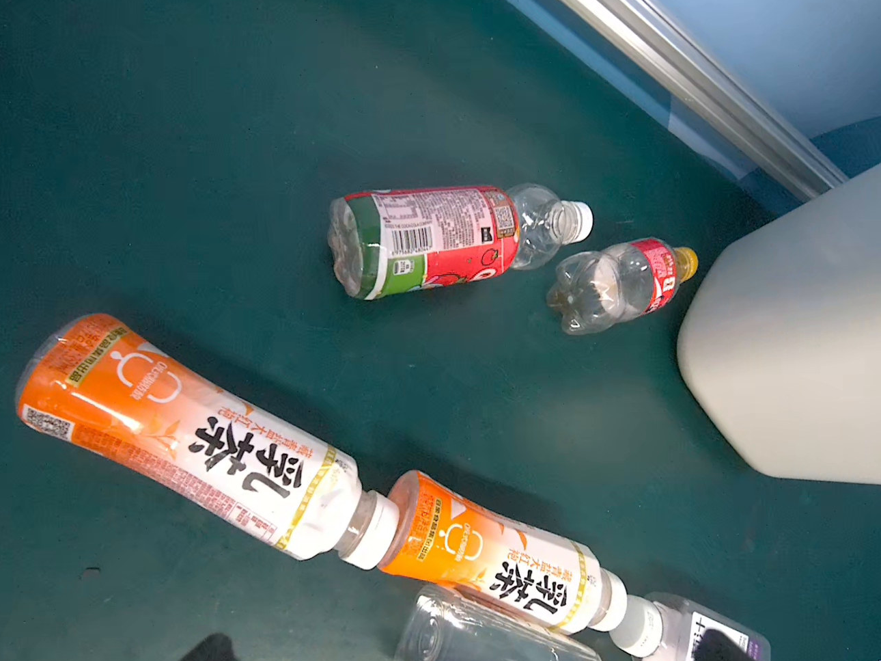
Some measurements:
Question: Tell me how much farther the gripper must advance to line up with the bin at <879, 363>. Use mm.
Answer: 214 mm

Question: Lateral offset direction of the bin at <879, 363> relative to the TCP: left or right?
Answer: right

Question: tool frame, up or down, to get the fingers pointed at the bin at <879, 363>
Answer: down

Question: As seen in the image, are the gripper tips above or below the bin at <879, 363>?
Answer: below

